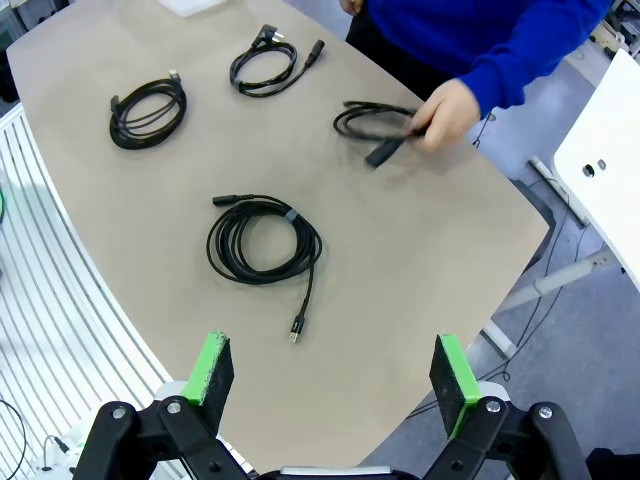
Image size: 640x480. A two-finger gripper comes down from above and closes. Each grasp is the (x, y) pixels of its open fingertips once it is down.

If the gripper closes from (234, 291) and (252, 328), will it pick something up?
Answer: No

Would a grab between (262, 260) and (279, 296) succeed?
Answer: Yes

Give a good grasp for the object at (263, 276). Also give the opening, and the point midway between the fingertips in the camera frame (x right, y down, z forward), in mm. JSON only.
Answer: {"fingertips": [[197, 245], [250, 241]], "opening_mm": 72, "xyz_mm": [-128, -4, 470]}

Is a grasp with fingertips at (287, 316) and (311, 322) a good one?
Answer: Yes

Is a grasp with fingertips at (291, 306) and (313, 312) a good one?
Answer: Yes

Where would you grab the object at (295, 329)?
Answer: [[287, 312], [314, 321]]

